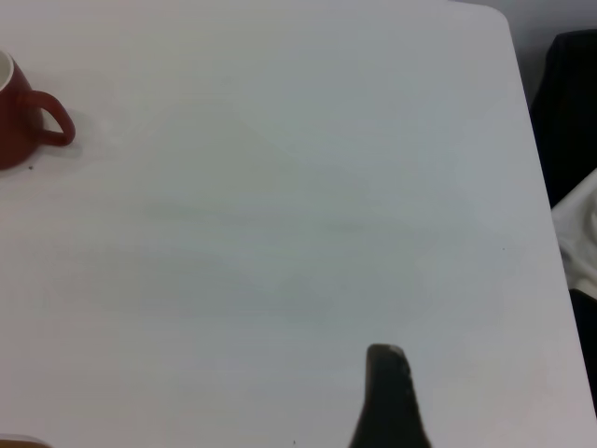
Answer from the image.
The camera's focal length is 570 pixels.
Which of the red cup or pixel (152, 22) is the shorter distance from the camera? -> the red cup
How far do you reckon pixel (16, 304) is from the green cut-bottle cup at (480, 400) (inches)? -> not in frame
